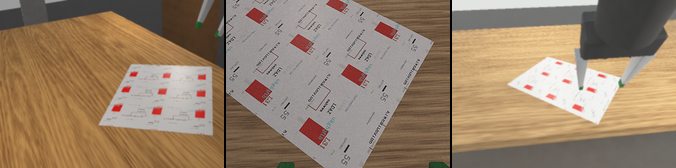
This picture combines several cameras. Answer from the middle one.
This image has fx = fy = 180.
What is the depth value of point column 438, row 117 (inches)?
8.0in
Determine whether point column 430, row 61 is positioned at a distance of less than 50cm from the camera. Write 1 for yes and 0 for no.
1
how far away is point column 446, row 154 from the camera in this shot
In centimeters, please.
18.9cm
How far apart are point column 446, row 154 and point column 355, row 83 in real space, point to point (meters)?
0.124m
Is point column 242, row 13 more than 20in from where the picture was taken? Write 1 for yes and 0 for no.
0
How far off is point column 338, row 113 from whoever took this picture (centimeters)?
20.5cm
